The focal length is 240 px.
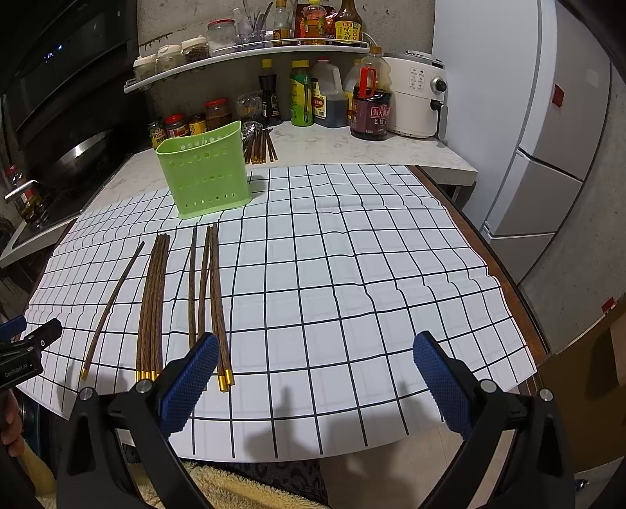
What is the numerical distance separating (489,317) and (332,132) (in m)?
0.666

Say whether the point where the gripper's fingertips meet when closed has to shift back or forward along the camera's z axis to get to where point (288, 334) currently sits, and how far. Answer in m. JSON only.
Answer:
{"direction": "forward", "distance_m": 0.114}

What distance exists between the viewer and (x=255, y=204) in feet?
1.296

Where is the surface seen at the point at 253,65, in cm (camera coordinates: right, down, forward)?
(-21.1, -67.9, 57.9)

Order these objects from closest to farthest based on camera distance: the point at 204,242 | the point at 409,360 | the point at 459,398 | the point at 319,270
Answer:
the point at 459,398 → the point at 409,360 → the point at 319,270 → the point at 204,242

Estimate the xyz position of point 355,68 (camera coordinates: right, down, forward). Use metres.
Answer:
(0.130, -0.651, 0.580)

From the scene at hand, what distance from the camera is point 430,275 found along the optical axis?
293mm

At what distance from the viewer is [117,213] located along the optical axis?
41.0 centimetres

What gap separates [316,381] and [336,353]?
0.035 meters

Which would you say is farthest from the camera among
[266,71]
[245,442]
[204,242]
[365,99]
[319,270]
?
[266,71]

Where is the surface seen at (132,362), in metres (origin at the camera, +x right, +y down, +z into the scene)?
(-0.217, 0.112, 0.208)

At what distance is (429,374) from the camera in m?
0.090

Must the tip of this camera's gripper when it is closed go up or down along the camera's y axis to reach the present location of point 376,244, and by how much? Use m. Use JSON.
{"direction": "up", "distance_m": 0.069}

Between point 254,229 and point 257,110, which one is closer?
point 254,229

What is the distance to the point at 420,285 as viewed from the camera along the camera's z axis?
0.282m

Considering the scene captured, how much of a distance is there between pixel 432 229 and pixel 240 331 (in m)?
0.321

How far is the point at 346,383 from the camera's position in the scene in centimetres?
21.0

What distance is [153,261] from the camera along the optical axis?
1.001 ft

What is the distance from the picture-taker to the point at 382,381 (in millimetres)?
209

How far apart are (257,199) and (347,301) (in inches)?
10.11

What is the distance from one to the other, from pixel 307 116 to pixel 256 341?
2.428 feet

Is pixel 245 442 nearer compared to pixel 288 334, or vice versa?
pixel 245 442

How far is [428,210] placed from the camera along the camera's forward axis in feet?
1.281

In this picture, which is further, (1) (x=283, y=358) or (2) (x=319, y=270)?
(2) (x=319, y=270)

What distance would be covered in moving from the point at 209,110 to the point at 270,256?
665 millimetres

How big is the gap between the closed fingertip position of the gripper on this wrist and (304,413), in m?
0.114

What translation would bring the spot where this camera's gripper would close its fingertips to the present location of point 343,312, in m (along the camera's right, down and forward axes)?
(0.029, 0.012, 0.131)
